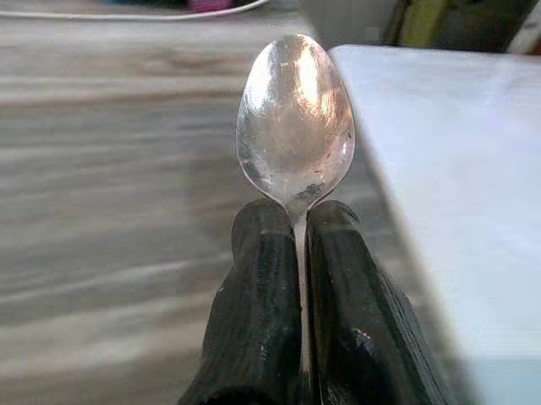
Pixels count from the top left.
[request] Where in the image can you see a shiny metal spoon?
[reply] [296, 118]
[request] Measure how much further back the surface at [134, 367] is relative to the surface at [363, 267]. Use centimetres. Reply in plain English.
[reply] 2.9 cm farther.
